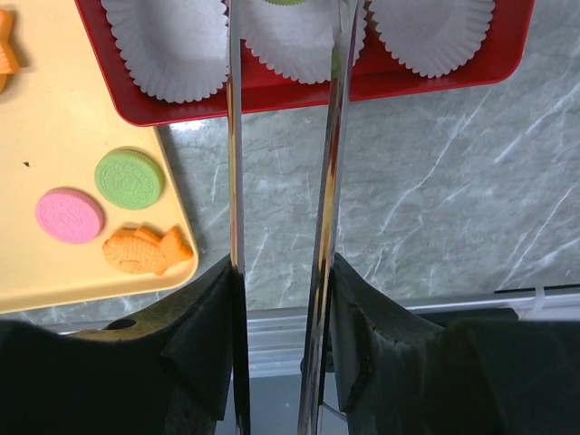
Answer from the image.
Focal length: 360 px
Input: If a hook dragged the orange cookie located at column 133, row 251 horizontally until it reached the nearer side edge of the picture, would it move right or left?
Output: Left
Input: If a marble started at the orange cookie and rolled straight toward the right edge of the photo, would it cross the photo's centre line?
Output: Yes
